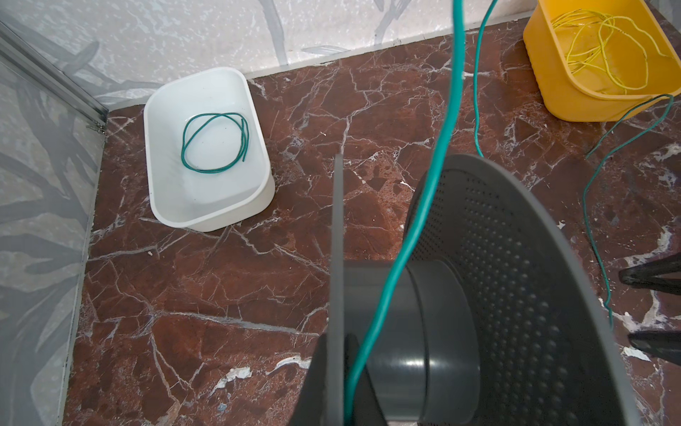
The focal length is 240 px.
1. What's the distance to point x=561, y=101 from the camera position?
Approx. 0.380m
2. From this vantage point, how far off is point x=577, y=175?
Approx. 0.371m
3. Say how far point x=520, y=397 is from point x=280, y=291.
Approx. 0.296m
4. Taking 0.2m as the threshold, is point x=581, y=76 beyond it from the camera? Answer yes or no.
Yes
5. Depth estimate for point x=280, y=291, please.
Approx. 0.335m
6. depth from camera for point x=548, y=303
Approx. 0.071m
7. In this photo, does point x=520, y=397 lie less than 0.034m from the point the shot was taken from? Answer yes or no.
No
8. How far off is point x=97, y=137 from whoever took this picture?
Approx. 0.496m
